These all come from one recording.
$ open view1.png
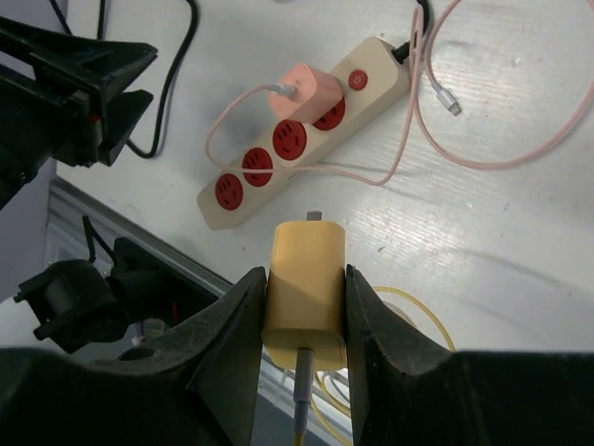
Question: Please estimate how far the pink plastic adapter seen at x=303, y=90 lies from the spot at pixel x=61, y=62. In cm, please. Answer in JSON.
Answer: {"result_cm": 16.8}

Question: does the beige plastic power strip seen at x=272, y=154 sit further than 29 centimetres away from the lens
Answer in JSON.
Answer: {"result": true}

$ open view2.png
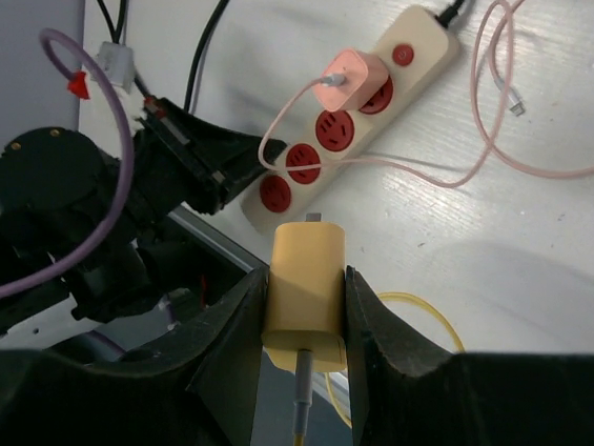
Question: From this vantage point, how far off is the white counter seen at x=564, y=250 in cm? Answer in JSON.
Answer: {"result_cm": 28.8}

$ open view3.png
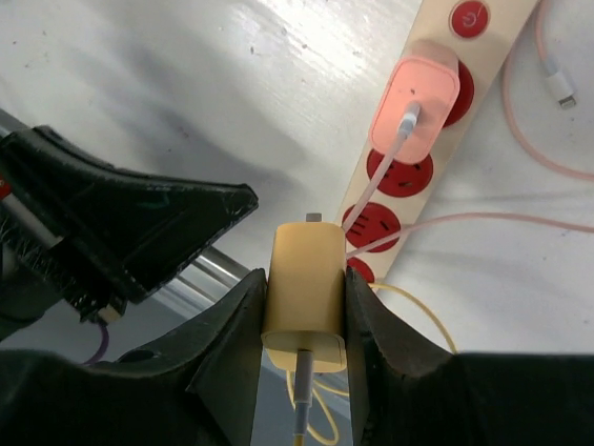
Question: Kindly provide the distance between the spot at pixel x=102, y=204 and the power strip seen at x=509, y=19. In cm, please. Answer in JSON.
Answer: {"result_cm": 21.0}

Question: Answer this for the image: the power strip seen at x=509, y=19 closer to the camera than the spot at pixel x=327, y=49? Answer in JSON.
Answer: {"result": true}

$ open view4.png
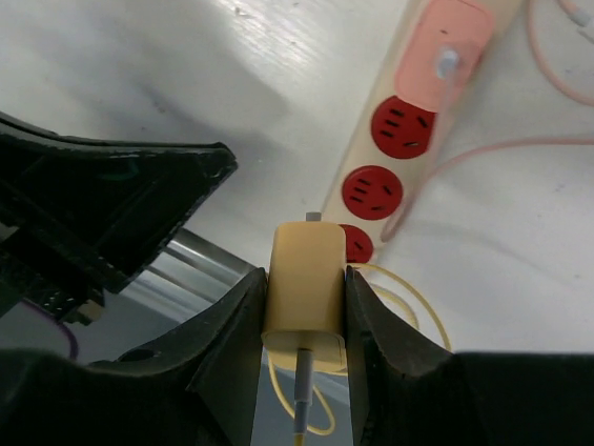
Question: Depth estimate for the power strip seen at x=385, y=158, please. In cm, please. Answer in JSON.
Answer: {"result_cm": 23.3}

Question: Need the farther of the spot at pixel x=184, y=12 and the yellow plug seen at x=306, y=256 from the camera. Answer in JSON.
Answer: {"result": "spot at pixel x=184, y=12"}

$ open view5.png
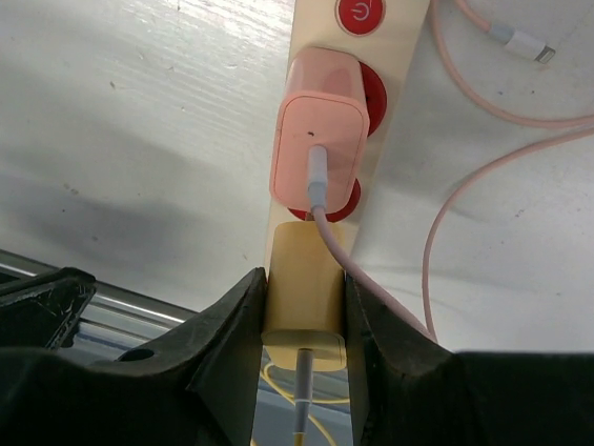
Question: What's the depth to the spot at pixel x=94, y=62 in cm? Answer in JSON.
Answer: {"result_cm": 20.3}

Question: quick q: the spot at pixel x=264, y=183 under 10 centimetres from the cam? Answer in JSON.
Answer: {"result": false}

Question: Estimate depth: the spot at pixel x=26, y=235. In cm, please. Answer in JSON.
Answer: {"result_cm": 29.5}

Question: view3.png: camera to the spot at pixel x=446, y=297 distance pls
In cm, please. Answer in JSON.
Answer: {"result_cm": 30.0}

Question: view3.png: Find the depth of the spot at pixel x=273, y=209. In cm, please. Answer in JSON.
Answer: {"result_cm": 31.2}

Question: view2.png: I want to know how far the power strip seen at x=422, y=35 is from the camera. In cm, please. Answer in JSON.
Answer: {"result_cm": 29.2}

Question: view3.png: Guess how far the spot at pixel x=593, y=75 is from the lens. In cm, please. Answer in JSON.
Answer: {"result_cm": 19.7}

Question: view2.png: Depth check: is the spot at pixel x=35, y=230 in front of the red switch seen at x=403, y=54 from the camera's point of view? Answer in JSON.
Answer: {"result": true}

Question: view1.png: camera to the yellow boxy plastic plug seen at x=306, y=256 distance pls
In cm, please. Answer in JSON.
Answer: {"result_cm": 14.2}

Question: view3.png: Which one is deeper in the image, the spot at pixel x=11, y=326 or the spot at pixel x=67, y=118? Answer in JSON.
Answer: {"result": "spot at pixel x=67, y=118"}

